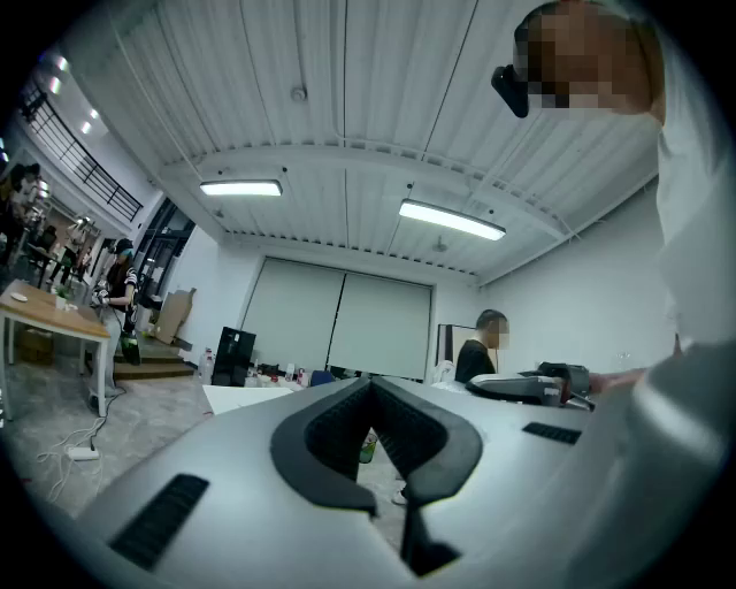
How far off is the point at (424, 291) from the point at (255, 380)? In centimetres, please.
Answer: 348.9 centimetres
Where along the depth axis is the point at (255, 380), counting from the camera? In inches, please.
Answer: 85.4 inches
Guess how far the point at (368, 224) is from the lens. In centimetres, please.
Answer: 257.8 centimetres
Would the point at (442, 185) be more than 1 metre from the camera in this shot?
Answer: yes
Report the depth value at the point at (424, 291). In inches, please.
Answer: 142.3 inches
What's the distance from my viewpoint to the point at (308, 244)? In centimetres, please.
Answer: 331.7 centimetres
